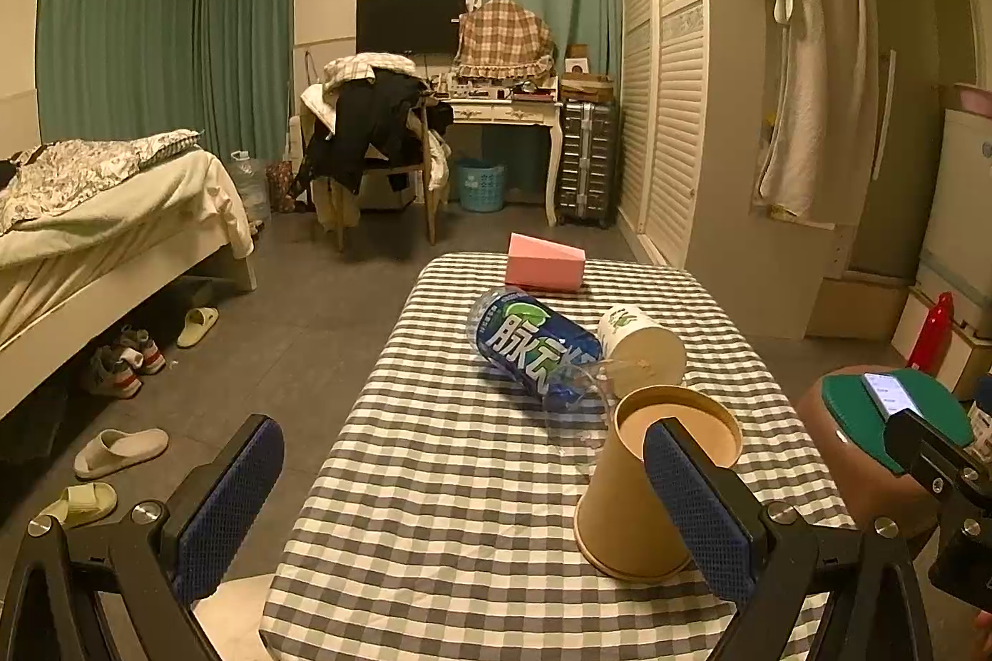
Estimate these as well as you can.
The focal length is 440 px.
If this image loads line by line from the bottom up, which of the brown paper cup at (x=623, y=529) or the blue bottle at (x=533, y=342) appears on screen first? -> the brown paper cup
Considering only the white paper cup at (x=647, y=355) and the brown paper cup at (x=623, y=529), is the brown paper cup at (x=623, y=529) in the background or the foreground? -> the foreground
